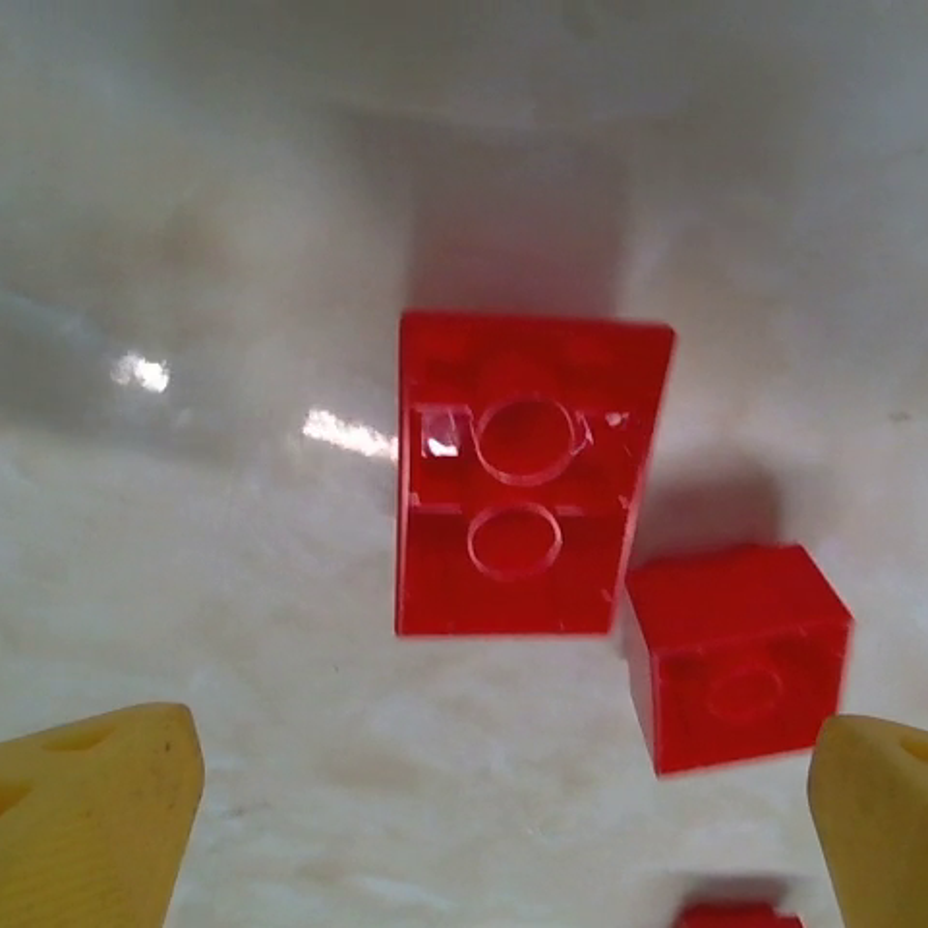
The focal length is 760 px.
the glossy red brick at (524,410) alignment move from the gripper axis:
right 0.1 inches / up 1.5 inches
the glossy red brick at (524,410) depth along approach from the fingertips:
0.8 inches
